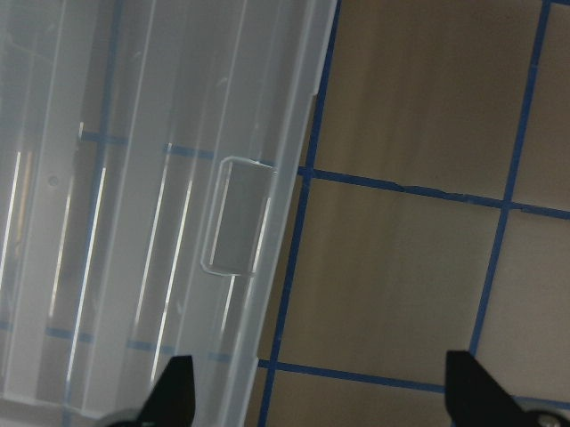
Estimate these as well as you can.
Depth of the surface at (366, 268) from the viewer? In camera coordinates, the surface at (366, 268) has a depth of 19 inches.
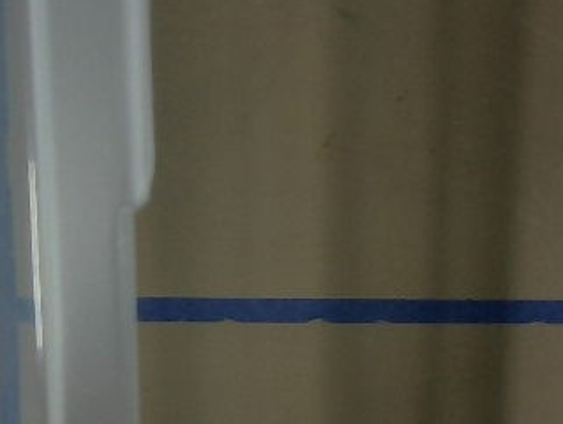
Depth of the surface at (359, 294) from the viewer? In camera coordinates, the surface at (359, 294) has a depth of 13 inches.
